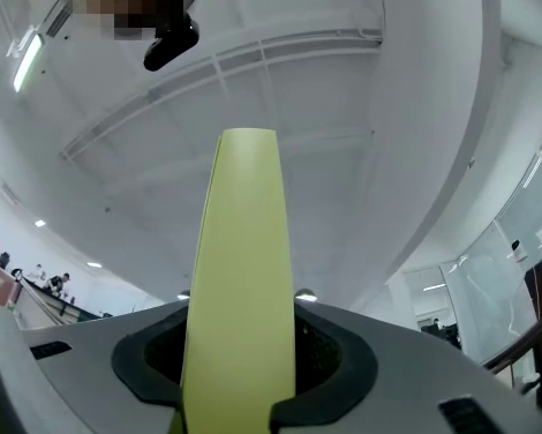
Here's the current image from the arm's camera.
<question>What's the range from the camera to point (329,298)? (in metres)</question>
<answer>roughly 5.93m</answer>
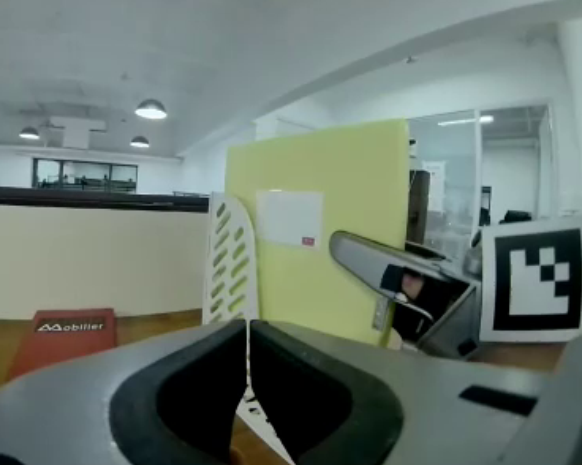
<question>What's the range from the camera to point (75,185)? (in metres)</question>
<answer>roughly 4.15m</answer>
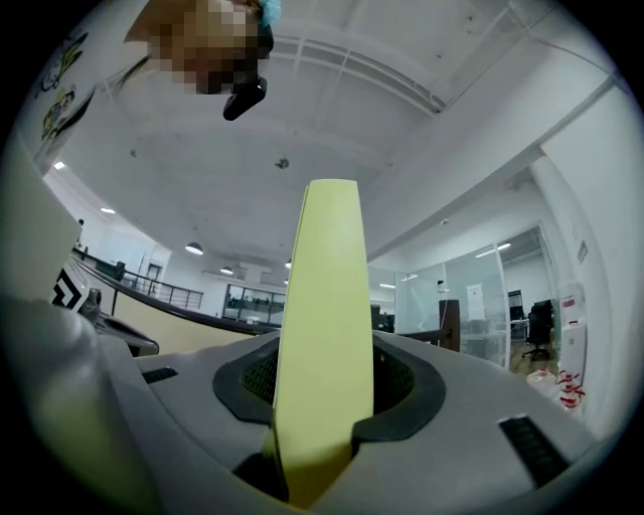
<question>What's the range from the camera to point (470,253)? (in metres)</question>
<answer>roughly 2.41m</answer>
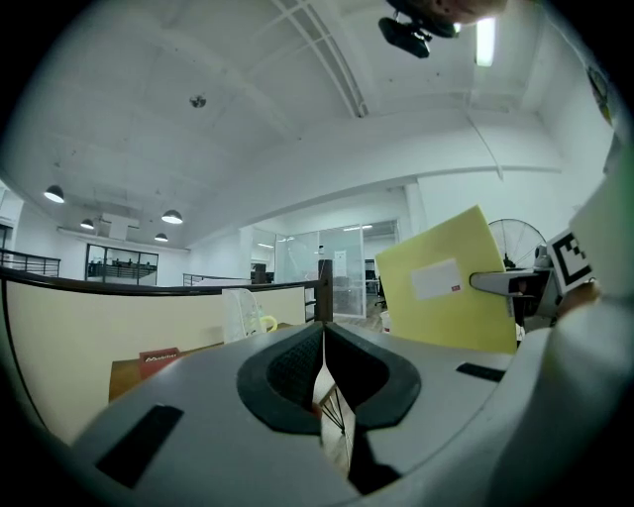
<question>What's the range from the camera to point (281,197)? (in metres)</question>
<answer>roughly 2.35m</answer>
